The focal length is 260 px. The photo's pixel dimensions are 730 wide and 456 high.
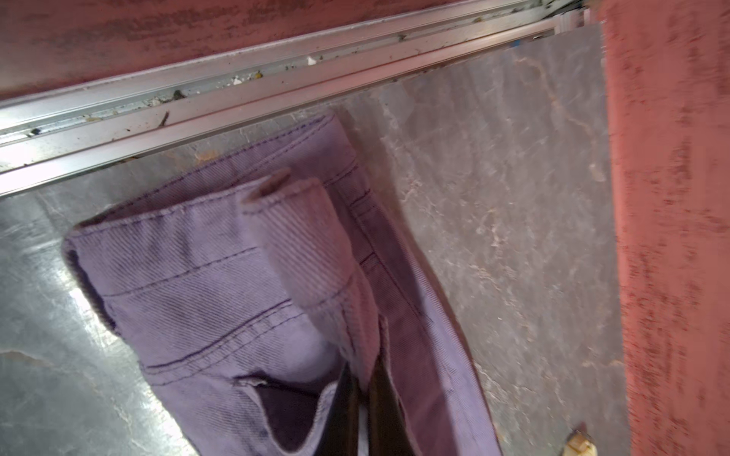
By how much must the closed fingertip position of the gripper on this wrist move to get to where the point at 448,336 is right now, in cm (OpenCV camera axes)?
(7.6, 3.9, 13.1)

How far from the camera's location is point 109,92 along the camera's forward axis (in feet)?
0.562

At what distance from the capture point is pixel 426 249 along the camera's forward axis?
222mm

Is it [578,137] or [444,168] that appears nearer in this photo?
[444,168]

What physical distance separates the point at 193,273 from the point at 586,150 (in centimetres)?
39.4

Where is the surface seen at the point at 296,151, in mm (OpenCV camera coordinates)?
(-41, -44, 161)

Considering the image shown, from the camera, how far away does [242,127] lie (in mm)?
159

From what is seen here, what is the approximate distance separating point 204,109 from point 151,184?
0.249ft

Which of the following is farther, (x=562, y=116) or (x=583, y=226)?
(x=583, y=226)

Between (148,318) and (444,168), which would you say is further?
(444,168)

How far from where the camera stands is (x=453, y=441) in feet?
0.805

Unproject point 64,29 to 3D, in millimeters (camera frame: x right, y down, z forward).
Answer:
(-140, -87, 121)

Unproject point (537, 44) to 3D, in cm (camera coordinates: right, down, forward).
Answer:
(16.7, -16.2, 24.4)

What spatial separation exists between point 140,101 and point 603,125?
454 millimetres

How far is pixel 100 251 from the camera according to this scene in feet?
0.411

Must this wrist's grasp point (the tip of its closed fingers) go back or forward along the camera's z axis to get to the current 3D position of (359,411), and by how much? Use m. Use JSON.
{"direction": "back", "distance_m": 0.020}

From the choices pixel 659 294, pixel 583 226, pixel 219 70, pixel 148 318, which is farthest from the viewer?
pixel 659 294

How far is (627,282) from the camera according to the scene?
1.218ft

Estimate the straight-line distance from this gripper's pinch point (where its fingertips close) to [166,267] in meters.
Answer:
0.114

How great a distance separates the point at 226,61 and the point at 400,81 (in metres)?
0.133

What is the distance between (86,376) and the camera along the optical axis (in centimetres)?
14.3

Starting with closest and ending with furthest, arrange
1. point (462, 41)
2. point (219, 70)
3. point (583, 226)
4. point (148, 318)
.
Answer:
1. point (148, 318)
2. point (219, 70)
3. point (462, 41)
4. point (583, 226)

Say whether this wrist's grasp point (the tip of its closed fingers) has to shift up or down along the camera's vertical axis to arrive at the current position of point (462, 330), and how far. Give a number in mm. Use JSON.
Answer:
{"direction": "down", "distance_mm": 43}

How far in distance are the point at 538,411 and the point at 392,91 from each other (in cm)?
38.3

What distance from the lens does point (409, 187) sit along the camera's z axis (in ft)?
0.684

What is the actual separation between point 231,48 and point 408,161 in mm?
154

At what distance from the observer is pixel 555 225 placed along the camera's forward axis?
28.7 centimetres
